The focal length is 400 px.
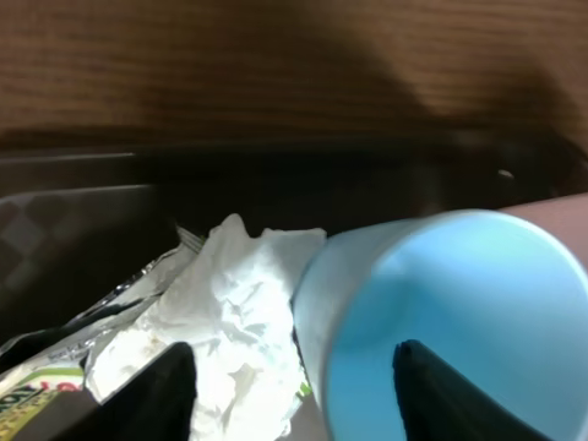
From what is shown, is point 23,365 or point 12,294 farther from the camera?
point 12,294

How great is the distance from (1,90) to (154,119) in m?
0.054

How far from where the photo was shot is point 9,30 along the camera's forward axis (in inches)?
5.71

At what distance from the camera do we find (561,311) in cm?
10.3

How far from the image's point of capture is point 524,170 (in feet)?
0.622

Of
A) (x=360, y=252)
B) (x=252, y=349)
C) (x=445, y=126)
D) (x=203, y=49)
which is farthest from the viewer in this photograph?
(x=445, y=126)

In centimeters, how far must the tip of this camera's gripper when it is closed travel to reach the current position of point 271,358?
4.6

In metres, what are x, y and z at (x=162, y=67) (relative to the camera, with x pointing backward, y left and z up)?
(-0.156, 0.052, 0.060)

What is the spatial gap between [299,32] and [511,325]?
137 millimetres

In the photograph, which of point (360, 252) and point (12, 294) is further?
point (12, 294)

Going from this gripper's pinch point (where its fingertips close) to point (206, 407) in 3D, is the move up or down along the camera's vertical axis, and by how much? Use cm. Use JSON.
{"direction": "down", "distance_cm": 3.2}

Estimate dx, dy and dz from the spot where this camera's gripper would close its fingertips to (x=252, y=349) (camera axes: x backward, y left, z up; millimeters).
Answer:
(-40, 13, -10)

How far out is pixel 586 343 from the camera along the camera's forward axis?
10.0 cm

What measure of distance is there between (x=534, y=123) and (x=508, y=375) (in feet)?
0.437

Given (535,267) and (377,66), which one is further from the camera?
(377,66)

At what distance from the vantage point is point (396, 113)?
17.8cm

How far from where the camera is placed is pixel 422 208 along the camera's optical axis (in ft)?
0.590

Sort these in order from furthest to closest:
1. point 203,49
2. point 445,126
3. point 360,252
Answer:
1. point 445,126
2. point 203,49
3. point 360,252

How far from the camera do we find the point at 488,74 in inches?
7.37

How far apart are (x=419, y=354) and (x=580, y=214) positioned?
7.8 cm

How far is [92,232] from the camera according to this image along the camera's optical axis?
0.496 feet

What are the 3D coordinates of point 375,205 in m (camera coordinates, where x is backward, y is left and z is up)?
(-0.175, -0.036, 0.007)

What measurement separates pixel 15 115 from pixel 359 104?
135 millimetres

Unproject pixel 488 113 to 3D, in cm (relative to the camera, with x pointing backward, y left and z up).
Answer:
(-18.8, -9.2, 5.1)

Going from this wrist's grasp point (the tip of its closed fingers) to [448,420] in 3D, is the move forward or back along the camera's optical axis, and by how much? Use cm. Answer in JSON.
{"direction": "back", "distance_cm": 3.1}

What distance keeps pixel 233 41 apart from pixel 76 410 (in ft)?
0.519

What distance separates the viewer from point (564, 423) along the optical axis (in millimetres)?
102
